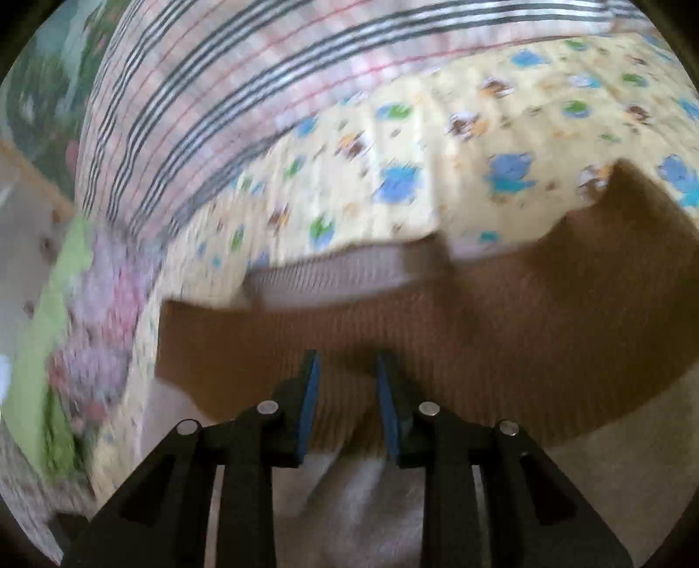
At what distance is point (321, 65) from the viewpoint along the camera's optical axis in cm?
21.1

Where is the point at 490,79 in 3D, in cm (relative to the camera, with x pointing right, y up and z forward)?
(11.8, 17.2, 14.6)

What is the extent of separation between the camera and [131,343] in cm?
44.7

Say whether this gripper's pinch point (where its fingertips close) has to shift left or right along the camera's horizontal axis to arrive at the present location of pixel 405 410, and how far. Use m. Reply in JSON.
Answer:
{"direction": "right", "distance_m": 0.018}

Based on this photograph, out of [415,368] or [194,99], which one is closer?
[415,368]

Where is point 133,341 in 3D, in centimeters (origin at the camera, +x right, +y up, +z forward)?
(-47.1, -11.5, 45.1)

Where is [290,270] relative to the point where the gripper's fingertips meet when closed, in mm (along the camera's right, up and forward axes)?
(-41, 50, 61)

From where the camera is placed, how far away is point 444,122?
165mm

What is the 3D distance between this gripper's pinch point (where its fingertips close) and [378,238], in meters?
0.079

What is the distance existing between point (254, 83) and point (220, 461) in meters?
0.336

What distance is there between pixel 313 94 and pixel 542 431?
336mm

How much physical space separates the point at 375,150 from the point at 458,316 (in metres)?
0.143

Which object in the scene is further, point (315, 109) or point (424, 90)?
point (315, 109)

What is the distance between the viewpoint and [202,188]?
368 mm

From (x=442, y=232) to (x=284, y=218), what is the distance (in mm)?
135

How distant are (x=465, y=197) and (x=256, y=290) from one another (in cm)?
16.5

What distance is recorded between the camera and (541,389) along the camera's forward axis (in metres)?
0.077

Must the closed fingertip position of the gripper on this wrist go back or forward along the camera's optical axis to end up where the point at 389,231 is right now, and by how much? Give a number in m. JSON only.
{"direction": "forward", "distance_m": 0.035}

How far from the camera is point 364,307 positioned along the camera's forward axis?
0.465 feet

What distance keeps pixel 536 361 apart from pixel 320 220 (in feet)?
0.543

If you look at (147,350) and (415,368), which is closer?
(415,368)

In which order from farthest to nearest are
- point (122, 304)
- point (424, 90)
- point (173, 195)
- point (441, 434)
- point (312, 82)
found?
point (122, 304), point (173, 195), point (312, 82), point (424, 90), point (441, 434)

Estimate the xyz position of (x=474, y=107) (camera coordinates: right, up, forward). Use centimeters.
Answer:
(9.7, 13.7, 15.2)

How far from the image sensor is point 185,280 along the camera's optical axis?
336 mm

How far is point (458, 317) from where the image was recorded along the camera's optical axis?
0.368ft

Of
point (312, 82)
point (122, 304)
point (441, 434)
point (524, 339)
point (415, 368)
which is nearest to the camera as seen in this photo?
point (441, 434)

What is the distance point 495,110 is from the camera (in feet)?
0.463
